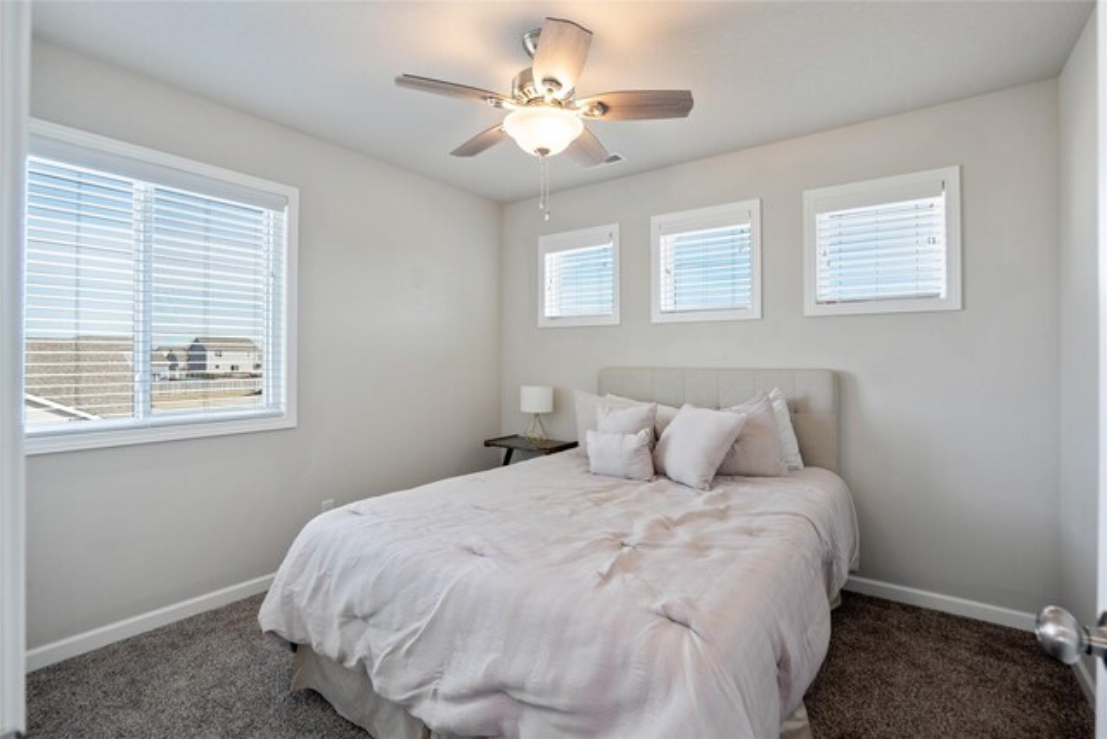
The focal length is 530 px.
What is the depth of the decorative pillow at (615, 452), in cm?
293.2
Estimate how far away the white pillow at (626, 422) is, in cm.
315.8
